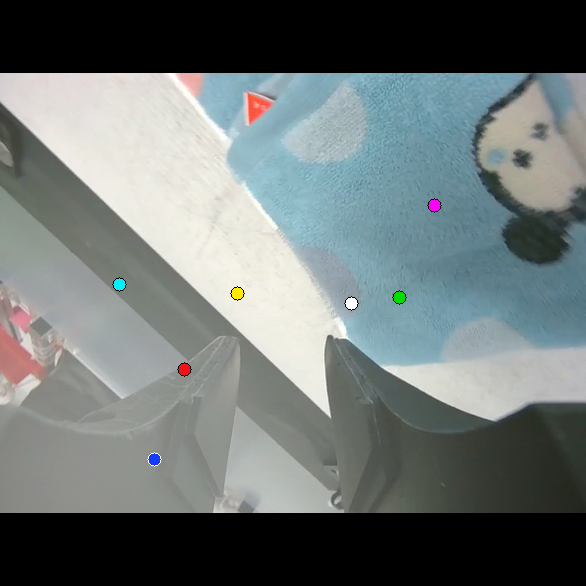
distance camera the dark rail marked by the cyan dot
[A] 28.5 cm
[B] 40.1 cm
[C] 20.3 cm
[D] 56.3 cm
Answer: [B]
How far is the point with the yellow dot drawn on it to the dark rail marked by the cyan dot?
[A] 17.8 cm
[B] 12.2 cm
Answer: [A]
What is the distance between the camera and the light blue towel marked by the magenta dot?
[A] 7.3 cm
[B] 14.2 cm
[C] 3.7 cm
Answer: [B]
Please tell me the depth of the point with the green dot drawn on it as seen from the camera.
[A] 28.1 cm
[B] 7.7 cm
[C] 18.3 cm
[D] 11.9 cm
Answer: [C]
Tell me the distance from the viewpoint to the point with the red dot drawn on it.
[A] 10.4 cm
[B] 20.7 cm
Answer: [A]
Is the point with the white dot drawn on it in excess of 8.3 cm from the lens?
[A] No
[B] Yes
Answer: [B]
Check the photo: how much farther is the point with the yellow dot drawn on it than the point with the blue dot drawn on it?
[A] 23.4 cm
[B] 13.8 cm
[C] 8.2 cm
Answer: [A]
